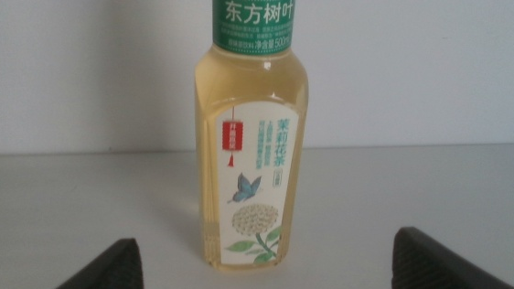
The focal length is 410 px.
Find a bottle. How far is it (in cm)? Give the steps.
Location: (251, 78)
Opposite edges: (196, 131), (303, 131)
Size in the image = 303 - 196 = 107 px
Real size: about 6.0 cm
Distance = focal length * real size / size in the image = 410 * 6.0 / 107 = 23.0 cm
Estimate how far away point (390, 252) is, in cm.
30.9
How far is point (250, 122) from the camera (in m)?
0.223
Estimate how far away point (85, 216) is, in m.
0.322
